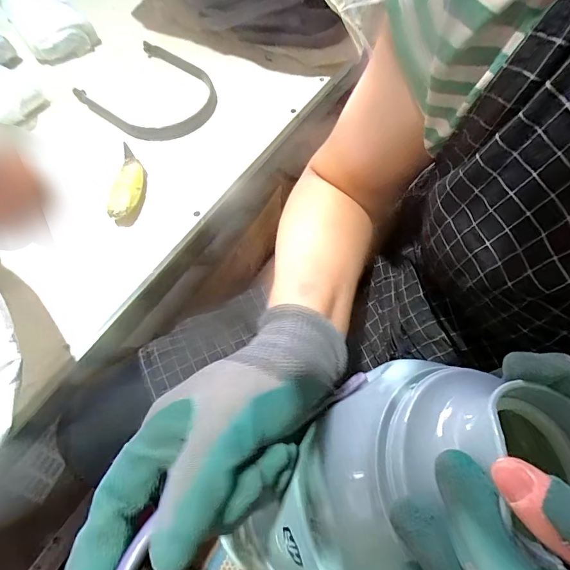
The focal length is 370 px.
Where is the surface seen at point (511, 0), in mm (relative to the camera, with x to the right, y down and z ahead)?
(103, -129, 169)

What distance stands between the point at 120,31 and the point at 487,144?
0.72 m

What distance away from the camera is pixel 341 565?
18.2 centimetres

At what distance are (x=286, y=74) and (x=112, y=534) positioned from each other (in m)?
0.70

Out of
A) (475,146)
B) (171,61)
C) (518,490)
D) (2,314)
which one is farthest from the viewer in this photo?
(171,61)

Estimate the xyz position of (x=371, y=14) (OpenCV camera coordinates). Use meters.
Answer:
(0.133, -0.417, 0.574)

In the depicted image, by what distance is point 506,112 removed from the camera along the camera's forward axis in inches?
7.70

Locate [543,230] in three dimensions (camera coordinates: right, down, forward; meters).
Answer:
(0.141, -0.030, 0.204)

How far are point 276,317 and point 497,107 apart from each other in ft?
0.55

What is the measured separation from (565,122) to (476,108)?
44mm

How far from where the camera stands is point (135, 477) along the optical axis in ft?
0.61

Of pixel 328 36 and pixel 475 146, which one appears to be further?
pixel 328 36

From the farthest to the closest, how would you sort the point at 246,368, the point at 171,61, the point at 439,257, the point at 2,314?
1. the point at 171,61
2. the point at 2,314
3. the point at 439,257
4. the point at 246,368

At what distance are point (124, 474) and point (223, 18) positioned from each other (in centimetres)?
72.3

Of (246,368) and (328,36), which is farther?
(328,36)

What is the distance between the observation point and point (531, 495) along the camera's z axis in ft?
0.38

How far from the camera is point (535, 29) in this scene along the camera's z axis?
171mm

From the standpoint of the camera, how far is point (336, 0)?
56.2cm

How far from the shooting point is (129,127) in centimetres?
56.0

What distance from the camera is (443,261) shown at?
0.28 meters

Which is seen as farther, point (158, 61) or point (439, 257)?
point (158, 61)

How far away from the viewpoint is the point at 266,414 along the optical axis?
0.18m

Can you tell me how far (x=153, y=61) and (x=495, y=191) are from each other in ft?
2.21
